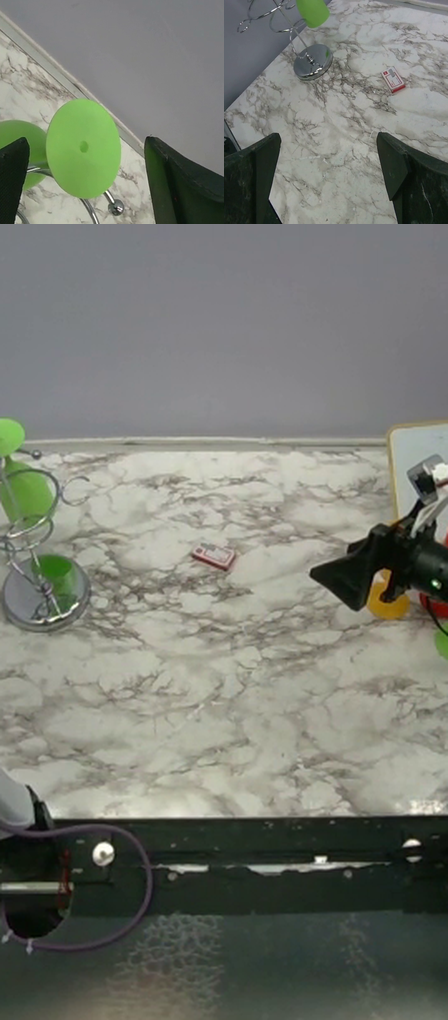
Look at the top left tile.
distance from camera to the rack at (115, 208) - 8.5 inches
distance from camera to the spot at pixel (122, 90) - 22.8 inches
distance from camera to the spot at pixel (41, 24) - 18.9 inches
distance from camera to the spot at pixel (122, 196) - 24.2 inches
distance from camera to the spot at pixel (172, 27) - 16.4 inches
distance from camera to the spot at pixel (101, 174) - 8.1 inches
